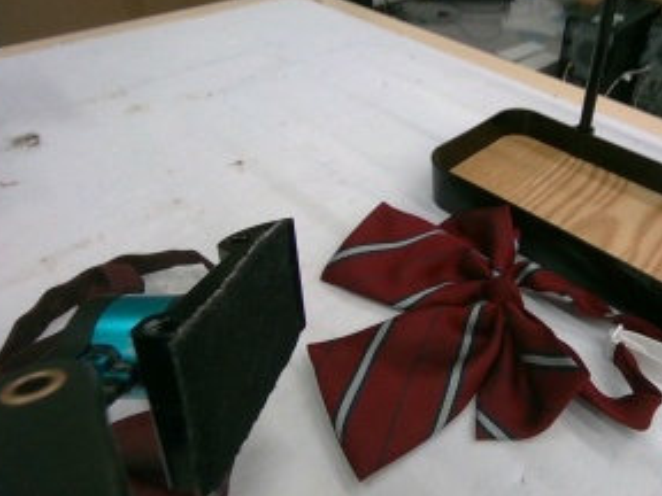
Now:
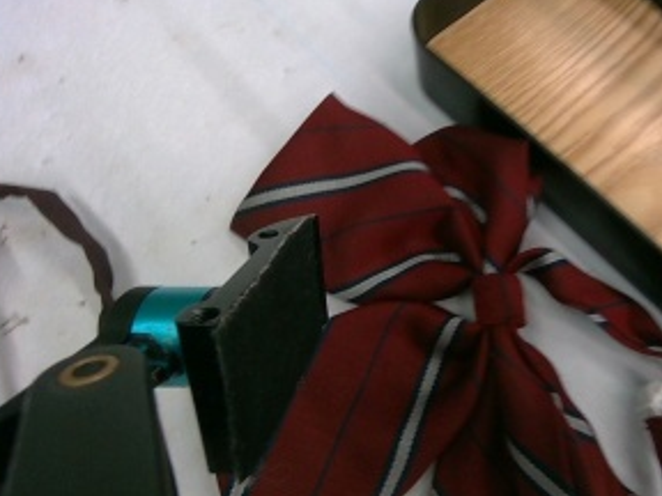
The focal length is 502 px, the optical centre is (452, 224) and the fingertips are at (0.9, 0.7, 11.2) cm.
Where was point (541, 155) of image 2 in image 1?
[522, 213]
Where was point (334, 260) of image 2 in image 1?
[391, 287]
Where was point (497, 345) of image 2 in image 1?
[508, 311]
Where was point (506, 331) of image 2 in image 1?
[513, 303]
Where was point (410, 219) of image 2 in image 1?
[440, 259]
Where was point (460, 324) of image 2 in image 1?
[480, 310]
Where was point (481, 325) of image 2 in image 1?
[496, 303]
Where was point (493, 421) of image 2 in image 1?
[511, 357]
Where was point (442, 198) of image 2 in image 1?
[460, 246]
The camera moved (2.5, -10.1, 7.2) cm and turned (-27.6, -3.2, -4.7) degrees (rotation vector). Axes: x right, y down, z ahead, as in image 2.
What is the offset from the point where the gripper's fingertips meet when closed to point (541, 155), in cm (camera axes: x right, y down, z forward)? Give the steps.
Match in image 1: (522, 213)
Lens distortion: small
Without the rotation = (522, 213) rotated by (27.6, 3.2, 4.7) degrees = (575, -45)
Shift in y = -45 - 155 = -200 px
Pixels from centre = -45 - 224 = -269 px
Depth = (focal length × move down - pixels from centre × move ahead) / shift = (502 × (-10.1) - (-269) × 7.2) / (-200) = (-5070.2 - (-1936.8)) / (-200) = -3133.4 / (-200) = 15.7 cm
Right of the camera = (x - centre x) × depth / focal length = (541 - 452) × 15.7 / 502 = 2.8 cm
Down from the camera = (y - centre y) × depth / focal length = (155 - 224) × 15.7 / 502 = -2.2 cm
Offset = (right, down, depth) - fingertips = (2.8, -2.2, 15.7) - (0.9, 0.7, 11.2) = (1.9, -2.9, 4.5) cm
Is that point where the fingertips would close? no
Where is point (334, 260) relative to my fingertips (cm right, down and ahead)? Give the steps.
Match in image 1: (391, 287)
Lens distortion: small
Without the rotation = (391, 287) rotated by (27.6, 3.2, 4.7) degrees = (422, 33)
Shift in y = 33 - 260 = -227 px
Pixels from centre = 33 - 224 = -191 px
Depth = (focal length × move down - pixels from centre × move ahead) / shift = (502 × (-10.1) - (-191) × 7.2) / (-227) = (-5070.2 - (-1375.2)) / (-227) = -3695 / (-227) = 16.3 cm
Right of the camera = (x - centre x) × depth / focal length = (334 - 452) × 16.3 / 502 = -3.8 cm
Down from the camera = (y - centre y) × depth / focal length = (260 - 224) × 16.3 / 502 = 1.2 cm
Offset = (right, down, depth) - fingertips = (-3.8, 1.2, 16.3) - (0.9, 0.7, 11.2) = (-4.7, 0.5, 5.1) cm
Is that point where the fingertips would close? no
